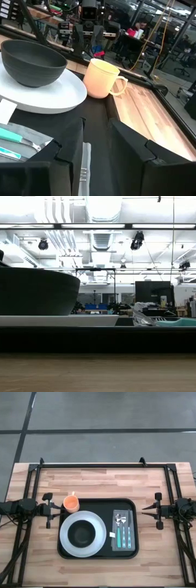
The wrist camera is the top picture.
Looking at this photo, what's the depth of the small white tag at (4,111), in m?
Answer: 0.287 m.
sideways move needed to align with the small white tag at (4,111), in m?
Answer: Left by 0.137 m.
